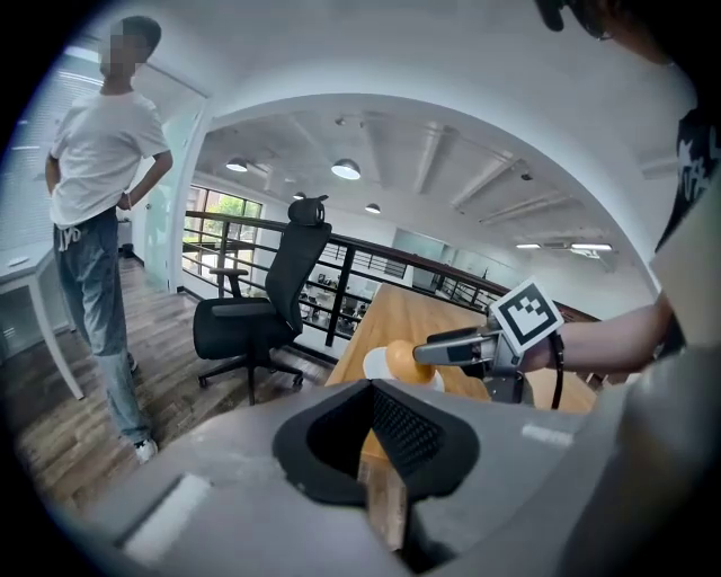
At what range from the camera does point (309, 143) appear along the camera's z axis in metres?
3.534

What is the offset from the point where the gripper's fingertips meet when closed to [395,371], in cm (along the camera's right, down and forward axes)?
(4.6, 8.1, 15.5)

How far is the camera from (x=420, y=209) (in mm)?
5529

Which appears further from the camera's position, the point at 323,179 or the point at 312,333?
the point at 323,179

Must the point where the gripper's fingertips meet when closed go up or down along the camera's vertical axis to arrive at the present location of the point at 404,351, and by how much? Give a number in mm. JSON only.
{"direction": "down", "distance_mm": 48}

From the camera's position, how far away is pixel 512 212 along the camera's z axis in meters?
3.603

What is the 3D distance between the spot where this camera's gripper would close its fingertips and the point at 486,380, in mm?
199

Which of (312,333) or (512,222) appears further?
(512,222)

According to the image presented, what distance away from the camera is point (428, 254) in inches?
243.93

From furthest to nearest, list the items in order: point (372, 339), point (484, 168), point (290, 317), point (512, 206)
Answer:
1. point (512, 206)
2. point (484, 168)
3. point (290, 317)
4. point (372, 339)

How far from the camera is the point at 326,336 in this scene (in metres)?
1.518

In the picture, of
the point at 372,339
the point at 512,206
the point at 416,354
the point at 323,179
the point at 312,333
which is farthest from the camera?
the point at 323,179

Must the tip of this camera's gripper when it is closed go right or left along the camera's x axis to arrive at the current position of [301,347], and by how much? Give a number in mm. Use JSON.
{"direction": "left", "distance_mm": 534}

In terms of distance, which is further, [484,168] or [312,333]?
[484,168]

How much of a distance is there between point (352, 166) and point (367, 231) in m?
3.582

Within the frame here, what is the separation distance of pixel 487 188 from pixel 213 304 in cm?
568.2

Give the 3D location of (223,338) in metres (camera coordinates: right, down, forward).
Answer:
(-0.602, 0.206, 0.597)

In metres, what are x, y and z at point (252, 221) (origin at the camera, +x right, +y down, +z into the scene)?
(-0.966, -0.606, 1.272)

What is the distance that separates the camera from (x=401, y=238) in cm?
616.6

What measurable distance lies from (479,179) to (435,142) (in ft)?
5.075

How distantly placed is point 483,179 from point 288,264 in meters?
4.617

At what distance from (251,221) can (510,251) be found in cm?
752.2

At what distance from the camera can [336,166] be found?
2.407m

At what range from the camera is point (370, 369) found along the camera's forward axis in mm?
283

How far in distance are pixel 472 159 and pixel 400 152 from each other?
174.7cm

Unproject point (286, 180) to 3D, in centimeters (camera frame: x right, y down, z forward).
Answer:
(-248.7, -355.9, 466.8)

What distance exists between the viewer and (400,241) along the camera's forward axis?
620.4 cm
